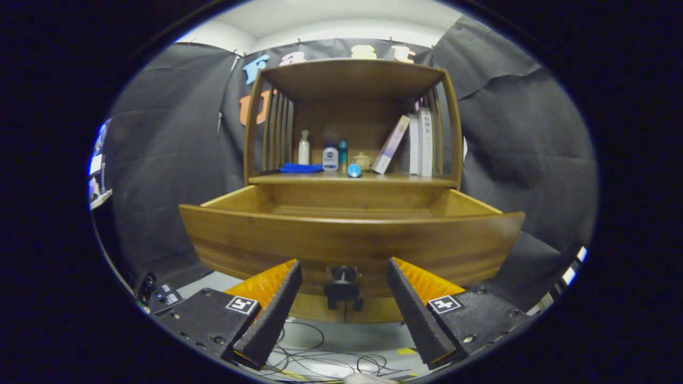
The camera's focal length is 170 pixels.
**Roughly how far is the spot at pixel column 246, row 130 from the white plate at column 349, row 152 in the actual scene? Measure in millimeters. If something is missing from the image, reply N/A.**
N/A

**Estimate the camera's range to the small pot. Measure in millimeters. If something is missing from the image, reply N/A.**
614

**Can you see whether the spot at pixel column 335, row 254 or the small white bottle at column 330, row 157 is farther from the camera? If something is missing from the image, reply N/A.**
small white bottle at column 330, row 157

**Locate a top board and estimate the distance from the camera (millimeters). If something is missing from the image, reply N/A.**
column 352, row 72, 387 millimeters

**How far apart are the spot at pixel column 379, row 161 and the white spray bottle at column 303, row 148 in real space, point to point? Measure in millimeters. If something is missing from the image, reply N/A.**
326

